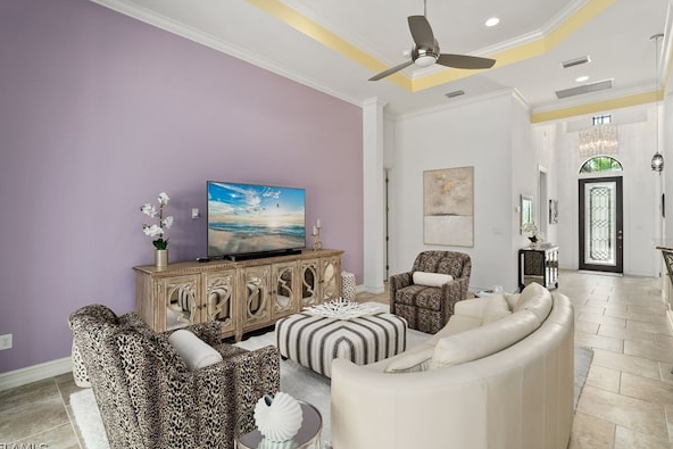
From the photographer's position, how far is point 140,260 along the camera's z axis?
3.43 m

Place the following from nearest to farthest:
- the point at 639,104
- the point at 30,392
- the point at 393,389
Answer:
the point at 393,389
the point at 30,392
the point at 639,104

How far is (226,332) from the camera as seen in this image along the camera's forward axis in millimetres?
3594

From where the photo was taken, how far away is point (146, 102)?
11.3 ft

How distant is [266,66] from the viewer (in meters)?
4.49

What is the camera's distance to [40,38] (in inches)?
112

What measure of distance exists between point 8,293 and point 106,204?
0.99 metres

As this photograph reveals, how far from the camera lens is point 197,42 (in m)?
3.83

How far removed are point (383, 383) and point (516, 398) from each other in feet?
1.72

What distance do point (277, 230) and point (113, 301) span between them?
1873 mm

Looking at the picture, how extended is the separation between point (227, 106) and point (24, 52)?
6.05 feet

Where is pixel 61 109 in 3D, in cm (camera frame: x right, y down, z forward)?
(-237, -99, 295)

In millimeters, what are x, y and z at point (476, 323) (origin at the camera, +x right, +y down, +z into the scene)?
(1018, 717, 2538)

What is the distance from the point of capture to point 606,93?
590 centimetres

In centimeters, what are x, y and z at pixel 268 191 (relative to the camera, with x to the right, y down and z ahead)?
(-83, -41, 425)

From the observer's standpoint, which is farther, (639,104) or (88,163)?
(639,104)

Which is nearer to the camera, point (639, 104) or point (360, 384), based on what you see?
point (360, 384)

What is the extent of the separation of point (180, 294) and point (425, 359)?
2.47 meters

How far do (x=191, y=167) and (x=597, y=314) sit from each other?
18.1 feet

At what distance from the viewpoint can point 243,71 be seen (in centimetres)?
429

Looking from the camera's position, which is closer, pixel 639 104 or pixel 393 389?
pixel 393 389

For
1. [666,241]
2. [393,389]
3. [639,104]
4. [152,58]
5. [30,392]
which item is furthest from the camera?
[639,104]

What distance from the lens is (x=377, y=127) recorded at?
19.8ft
